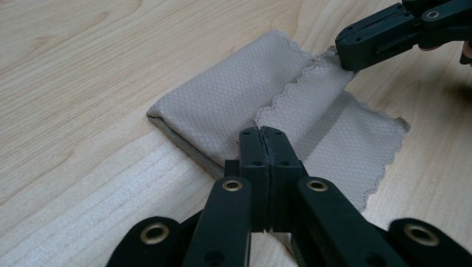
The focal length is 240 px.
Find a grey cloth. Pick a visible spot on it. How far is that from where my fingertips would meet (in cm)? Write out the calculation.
Where the fingertips would meet: at (256, 149), depth ~ 11.4 cm
Grey cloth: at (273, 87), depth ~ 16.2 cm
Ahead = object depth - fingertip depth = 16.2 - 11.4 = 4.8 cm
Right of the fingertips ~ 1.5 cm
Down from the fingertips ~ -3.9 cm
Distance = sqrt(ahead**2 + right**2 + down**2) = sqrt(4.8**2 + 1.5**2 + (-3.9)**2) = 6.4 cm
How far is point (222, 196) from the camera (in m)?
0.067
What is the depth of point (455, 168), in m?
0.167
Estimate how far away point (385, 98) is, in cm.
19.2
